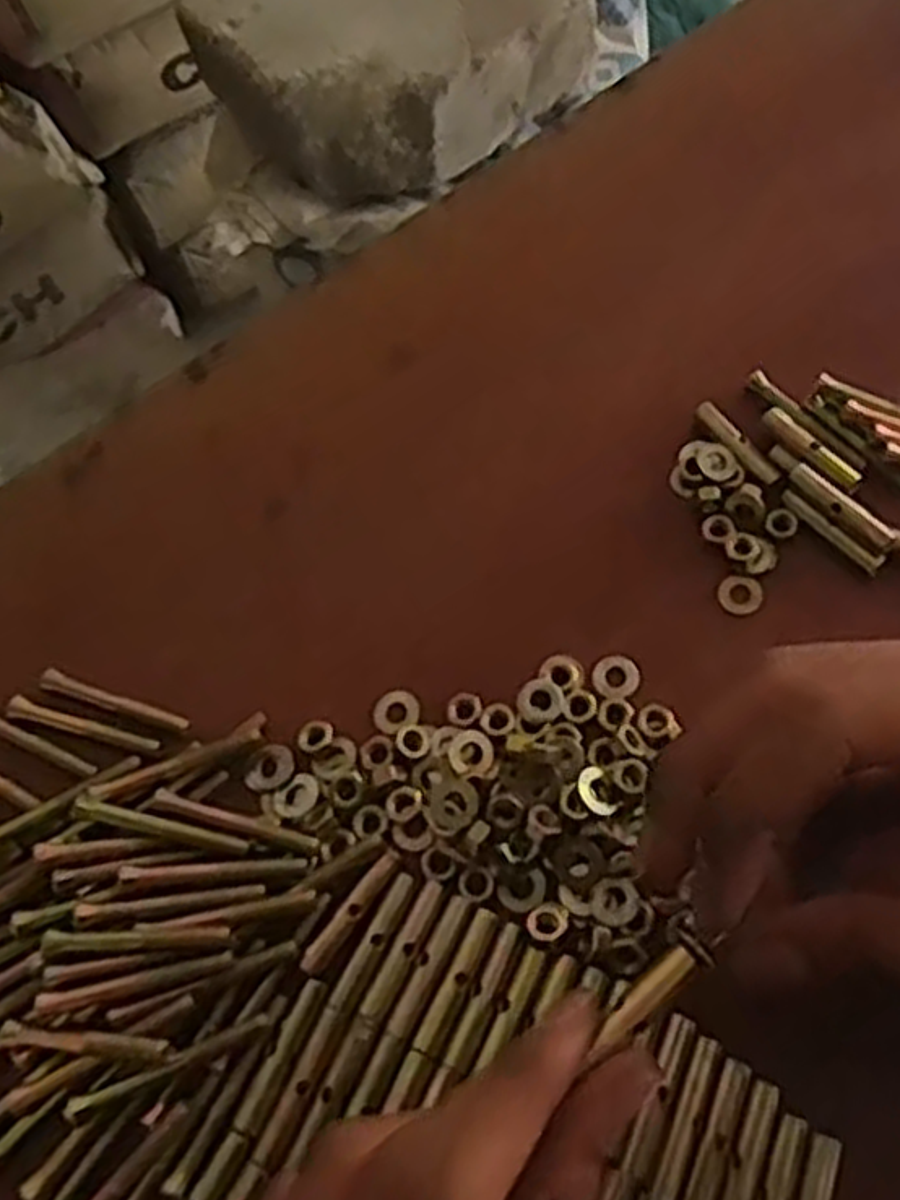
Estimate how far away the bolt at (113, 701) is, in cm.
33.2
